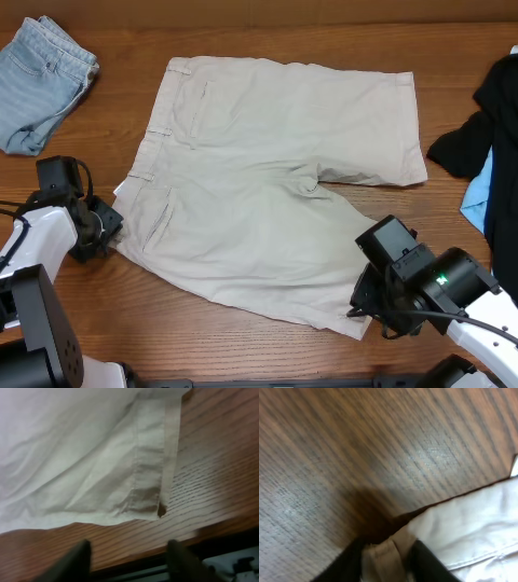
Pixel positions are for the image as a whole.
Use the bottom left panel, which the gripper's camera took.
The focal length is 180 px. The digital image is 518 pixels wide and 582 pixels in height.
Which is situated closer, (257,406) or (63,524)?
(257,406)

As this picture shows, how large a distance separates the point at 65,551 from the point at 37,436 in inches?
6.76

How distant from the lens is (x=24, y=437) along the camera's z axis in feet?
0.63

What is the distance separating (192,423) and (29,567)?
33.1 centimetres

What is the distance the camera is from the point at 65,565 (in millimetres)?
63

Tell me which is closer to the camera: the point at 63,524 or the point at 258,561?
the point at 258,561

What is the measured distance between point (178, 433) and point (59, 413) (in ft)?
0.39

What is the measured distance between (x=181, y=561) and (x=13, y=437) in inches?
8.33

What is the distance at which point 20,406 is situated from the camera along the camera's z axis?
6.95 inches

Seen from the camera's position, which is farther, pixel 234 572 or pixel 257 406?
pixel 234 572

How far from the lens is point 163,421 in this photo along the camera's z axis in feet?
0.53

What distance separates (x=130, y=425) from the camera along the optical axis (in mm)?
168

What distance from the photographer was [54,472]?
0.20 metres

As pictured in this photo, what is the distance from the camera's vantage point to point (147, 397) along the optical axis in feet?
0.51

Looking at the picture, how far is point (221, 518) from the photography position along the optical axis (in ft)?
0.65

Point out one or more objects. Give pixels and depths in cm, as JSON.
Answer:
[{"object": "hem", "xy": [146, 485], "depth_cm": 17.1}]

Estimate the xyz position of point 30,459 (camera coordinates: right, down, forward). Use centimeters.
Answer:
(-11.6, -2.9, 20.2)

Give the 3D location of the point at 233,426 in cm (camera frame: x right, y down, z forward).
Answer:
(9.2, -5.2, 15.5)
